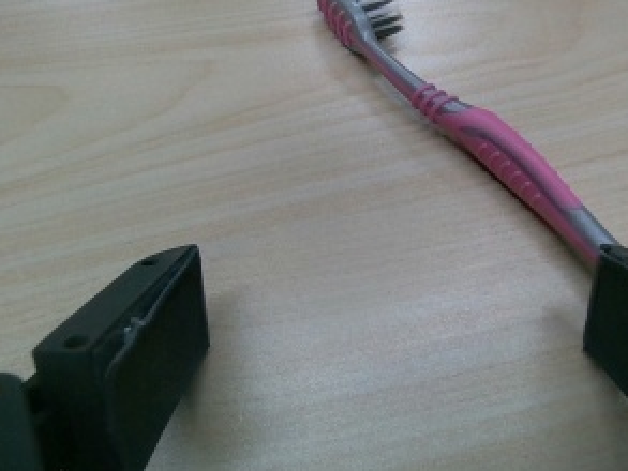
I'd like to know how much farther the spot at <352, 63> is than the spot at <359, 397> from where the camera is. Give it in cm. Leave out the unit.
4.7

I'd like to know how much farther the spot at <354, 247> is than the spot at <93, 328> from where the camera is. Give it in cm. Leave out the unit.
4.8

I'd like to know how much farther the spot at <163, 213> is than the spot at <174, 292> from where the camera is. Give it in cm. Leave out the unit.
4.2

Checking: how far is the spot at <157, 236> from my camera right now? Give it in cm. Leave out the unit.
11.7

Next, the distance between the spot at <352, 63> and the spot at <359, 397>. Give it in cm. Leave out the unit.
9.9

